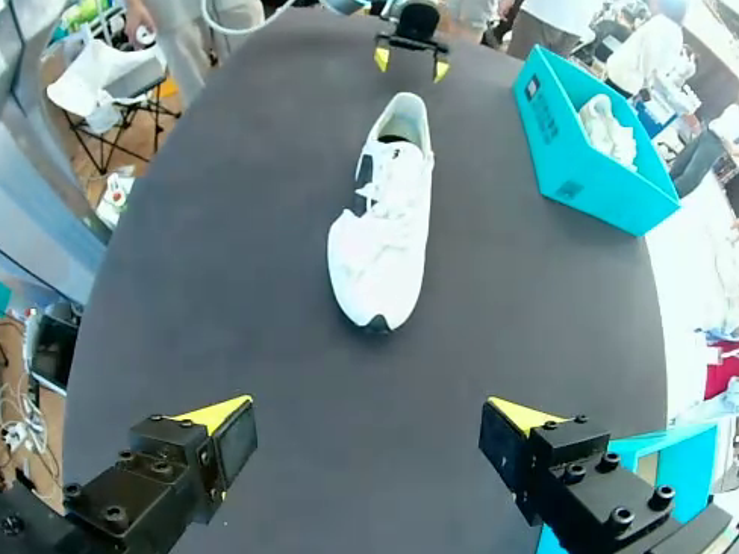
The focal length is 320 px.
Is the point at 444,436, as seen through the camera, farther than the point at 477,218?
No

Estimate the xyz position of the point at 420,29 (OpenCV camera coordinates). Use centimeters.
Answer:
(9.2, -45.7, 45.2)

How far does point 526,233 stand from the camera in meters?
0.45

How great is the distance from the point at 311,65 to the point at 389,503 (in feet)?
2.41

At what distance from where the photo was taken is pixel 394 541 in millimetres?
263

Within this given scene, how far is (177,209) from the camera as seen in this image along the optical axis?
1.226 ft

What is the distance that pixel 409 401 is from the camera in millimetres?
329

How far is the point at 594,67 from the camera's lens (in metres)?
2.55

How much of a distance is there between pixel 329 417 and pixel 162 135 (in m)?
1.69

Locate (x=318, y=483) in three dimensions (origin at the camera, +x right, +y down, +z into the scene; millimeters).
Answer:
(-54, 216, 280)

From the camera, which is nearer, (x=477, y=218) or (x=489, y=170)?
(x=477, y=218)

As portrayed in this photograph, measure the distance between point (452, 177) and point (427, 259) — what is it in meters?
0.15

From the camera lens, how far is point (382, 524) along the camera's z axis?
27.0cm

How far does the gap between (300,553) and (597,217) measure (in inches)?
28.02

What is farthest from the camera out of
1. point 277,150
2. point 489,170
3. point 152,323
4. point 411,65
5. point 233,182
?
point 411,65

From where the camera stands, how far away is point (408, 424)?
31.9cm

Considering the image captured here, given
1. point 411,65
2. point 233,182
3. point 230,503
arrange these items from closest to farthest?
1. point 230,503
2. point 233,182
3. point 411,65

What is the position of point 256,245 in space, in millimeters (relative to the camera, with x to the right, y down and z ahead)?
(-137, -38, 371)

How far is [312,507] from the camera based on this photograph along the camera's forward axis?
26.8 centimetres

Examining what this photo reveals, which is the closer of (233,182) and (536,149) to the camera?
(233,182)

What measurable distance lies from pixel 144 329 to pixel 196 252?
0.382 ft

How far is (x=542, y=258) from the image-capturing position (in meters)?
0.43

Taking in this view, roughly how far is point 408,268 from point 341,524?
28.6 cm
